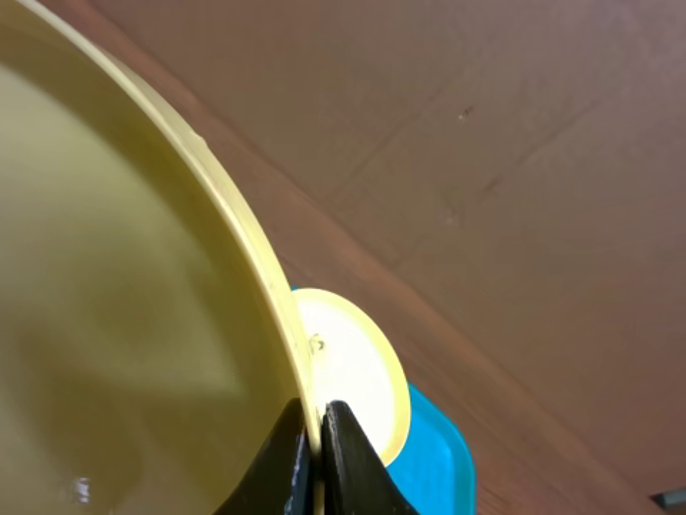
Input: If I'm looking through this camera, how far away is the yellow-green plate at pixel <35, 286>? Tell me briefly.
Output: 12.1 cm, roughly.
